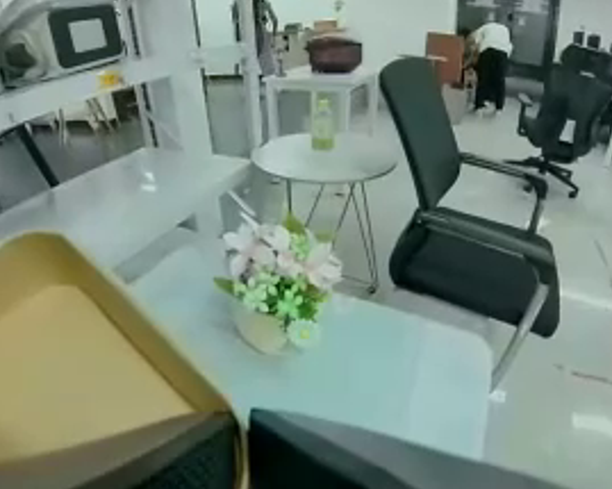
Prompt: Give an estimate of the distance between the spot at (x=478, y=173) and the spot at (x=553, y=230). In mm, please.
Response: 830 mm

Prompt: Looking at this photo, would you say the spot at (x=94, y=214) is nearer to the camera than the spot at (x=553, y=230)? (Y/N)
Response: Y

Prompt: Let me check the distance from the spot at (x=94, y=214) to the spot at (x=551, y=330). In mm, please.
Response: 1324 mm

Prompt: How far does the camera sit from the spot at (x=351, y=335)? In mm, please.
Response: 529 mm

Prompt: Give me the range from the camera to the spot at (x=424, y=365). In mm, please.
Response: 486 mm

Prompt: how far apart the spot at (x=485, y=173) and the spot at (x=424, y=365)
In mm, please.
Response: 2633 mm

